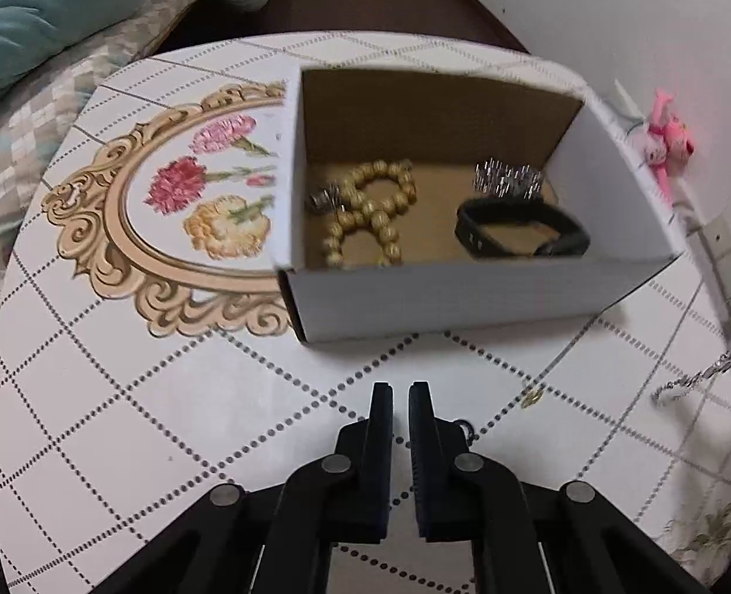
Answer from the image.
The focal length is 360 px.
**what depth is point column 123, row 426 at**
The depth is 5.6 inches.

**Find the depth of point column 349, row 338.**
That's 6.7 inches.

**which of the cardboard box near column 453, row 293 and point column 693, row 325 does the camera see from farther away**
Probably point column 693, row 325.

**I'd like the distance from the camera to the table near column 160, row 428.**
Its depth is about 5.7 inches.

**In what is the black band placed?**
In the white cardboard box

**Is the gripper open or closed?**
The gripper is slightly open, with a narrow gap between its fingertips.

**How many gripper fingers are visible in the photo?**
Two gripper fingers are visible.

